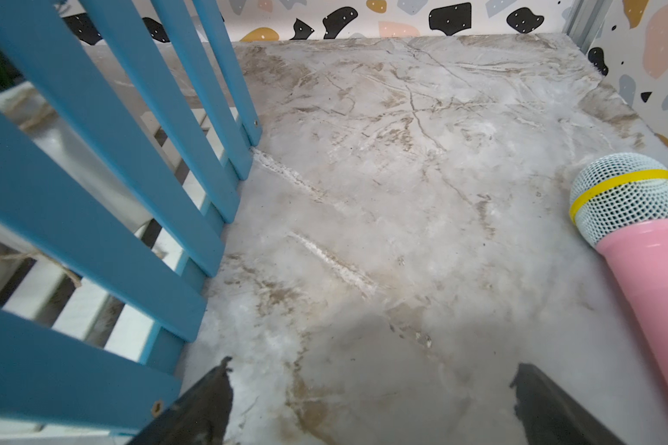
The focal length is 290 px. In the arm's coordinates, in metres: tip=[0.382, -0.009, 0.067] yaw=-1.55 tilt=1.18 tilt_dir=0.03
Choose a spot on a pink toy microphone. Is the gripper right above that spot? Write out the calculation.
Pink toy microphone: pixel (627, 212)
Going straight down, the gripper lands at: (378, 411)
Gap right in the picture ≈ 0.128 m
Gap up in the picture ≈ 0.075 m
Picture right, in the arm's axes = (cos(yaw), sin(yaw)) = (cos(-1.55), sin(-1.55)) = (0.021, -1.000)
Picture up, in the arm's axes = (-sin(yaw), cos(yaw)) = (1.000, 0.021)
Move = gap right · picture right + gap up · picture up = 0.128 · (0.021, -1.000) + 0.075 · (1.000, 0.021) = (0.078, -0.126) m
New position = tip + move = (0.382, -0.009) + (0.078, -0.126) = (0.460, -0.135) m
Length of the move = √(0.078² + (-0.126)²) = 0.148 m
Lined up (within 0.02 m)? 0.148 ≥ 0.02, so no
